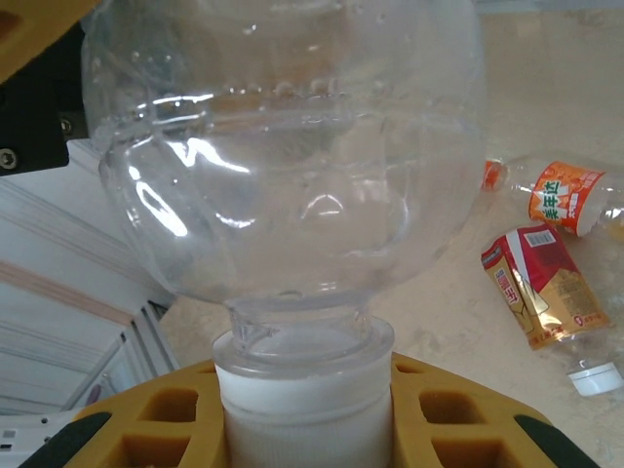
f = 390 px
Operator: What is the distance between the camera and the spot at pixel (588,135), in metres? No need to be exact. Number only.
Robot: 0.40
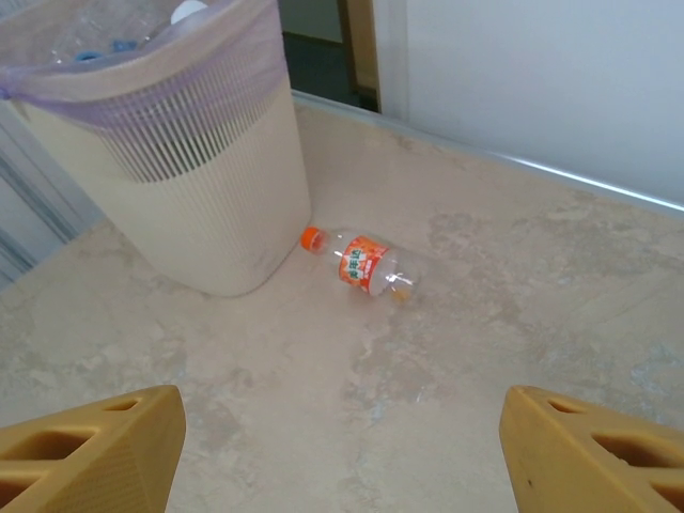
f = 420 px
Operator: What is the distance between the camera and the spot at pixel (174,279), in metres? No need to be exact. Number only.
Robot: 0.55
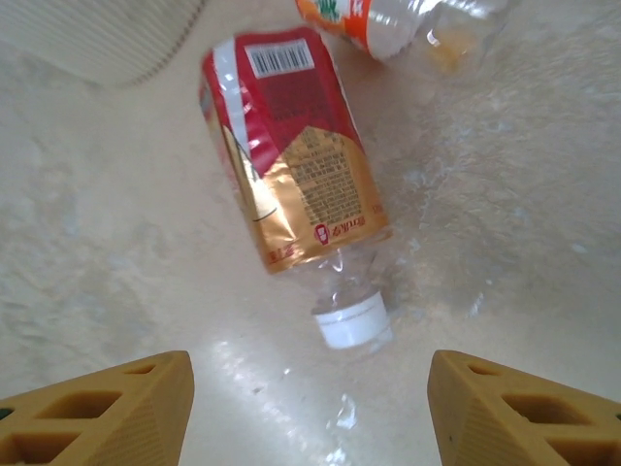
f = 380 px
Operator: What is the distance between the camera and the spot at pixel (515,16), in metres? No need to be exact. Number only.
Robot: 0.18
